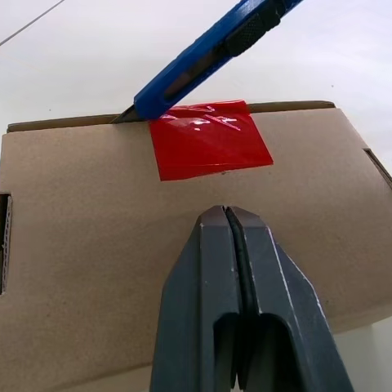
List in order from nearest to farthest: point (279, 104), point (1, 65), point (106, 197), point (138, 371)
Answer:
point (138, 371), point (106, 197), point (279, 104), point (1, 65)

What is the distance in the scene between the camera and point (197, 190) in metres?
0.12

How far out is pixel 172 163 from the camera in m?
0.12

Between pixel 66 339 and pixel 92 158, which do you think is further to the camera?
pixel 92 158

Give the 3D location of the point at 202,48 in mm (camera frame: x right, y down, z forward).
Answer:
(3, -53, 116)

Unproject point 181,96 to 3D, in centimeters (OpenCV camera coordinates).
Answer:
(-0.6, -4.0, 12.9)

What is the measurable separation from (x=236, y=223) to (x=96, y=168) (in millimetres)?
59

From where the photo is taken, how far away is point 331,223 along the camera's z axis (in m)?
0.11

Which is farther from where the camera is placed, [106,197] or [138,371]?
[106,197]

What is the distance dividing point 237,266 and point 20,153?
0.09 metres

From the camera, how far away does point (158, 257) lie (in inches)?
3.78

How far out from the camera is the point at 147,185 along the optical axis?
11.3 centimetres

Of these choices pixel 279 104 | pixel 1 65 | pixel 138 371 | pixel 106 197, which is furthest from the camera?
pixel 1 65

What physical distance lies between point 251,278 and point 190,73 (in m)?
0.09

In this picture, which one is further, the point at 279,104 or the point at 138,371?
the point at 279,104

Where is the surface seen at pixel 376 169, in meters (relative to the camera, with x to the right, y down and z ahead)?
(0.076, -0.011, 0.134)

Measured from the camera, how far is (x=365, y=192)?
0.410 feet

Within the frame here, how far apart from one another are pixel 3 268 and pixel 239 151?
0.09 meters

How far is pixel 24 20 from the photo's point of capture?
0.29m

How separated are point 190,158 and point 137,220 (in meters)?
0.04

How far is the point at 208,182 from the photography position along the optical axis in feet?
0.39

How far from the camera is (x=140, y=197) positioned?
0.359 feet
